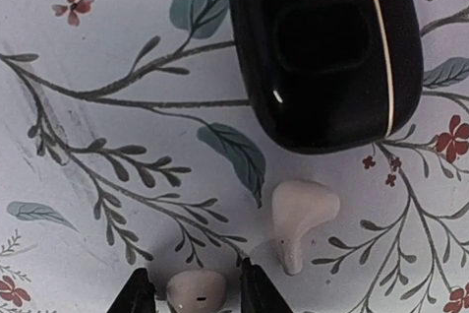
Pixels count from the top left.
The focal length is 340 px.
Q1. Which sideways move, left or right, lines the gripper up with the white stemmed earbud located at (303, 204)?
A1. right

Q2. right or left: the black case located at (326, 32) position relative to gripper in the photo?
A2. right

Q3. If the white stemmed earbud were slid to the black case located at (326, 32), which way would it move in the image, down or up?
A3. up

